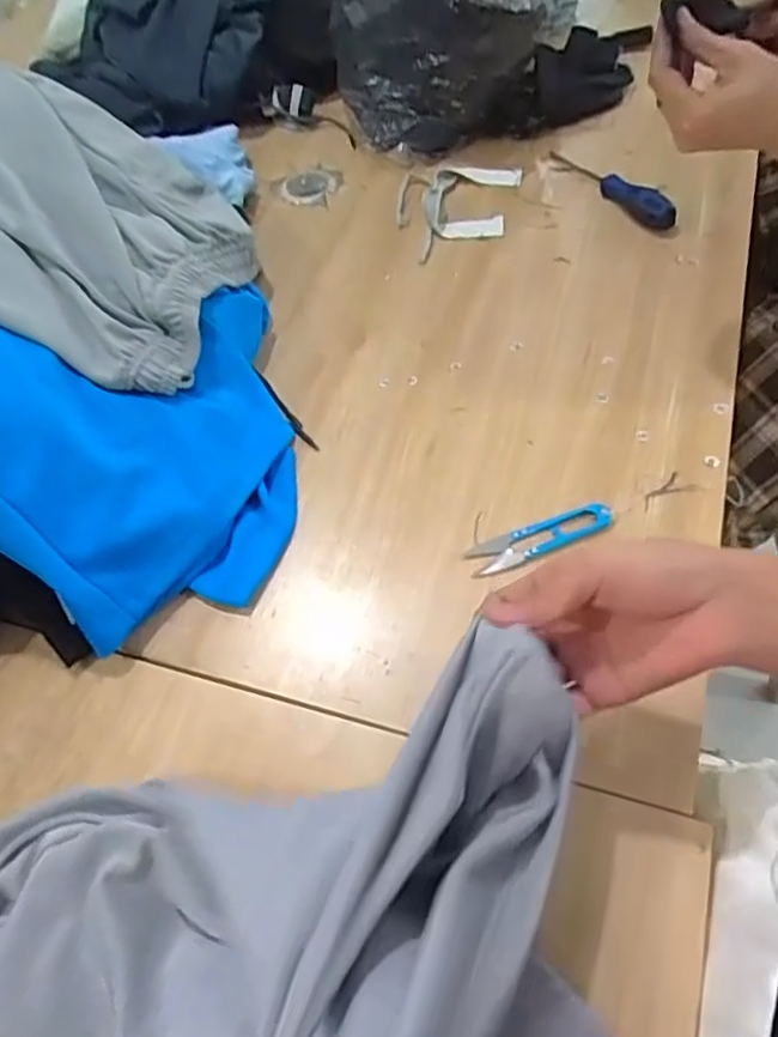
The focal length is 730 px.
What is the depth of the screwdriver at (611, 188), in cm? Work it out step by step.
Edge pixels: (553, 150), (665, 231)
Real span across the view ≈ 15.1 cm
Apparent span = sqrt((665 - 553)^2 + (231 - 150)^2) = 138 px
Depth = focal length * real span / apparent span = 730 * 15.1 / 138 = 79.9 cm
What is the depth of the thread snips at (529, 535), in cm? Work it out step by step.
Edge pixels: (467, 560), (607, 506)
Real span across the view ≈ 11.9 cm
Apparent span = sqrt((607 - 467)^2 + (560 - 506)^2) = 150 px
Depth = focal length * real span / apparent span = 730 * 11.9 / 150 = 57.9 cm
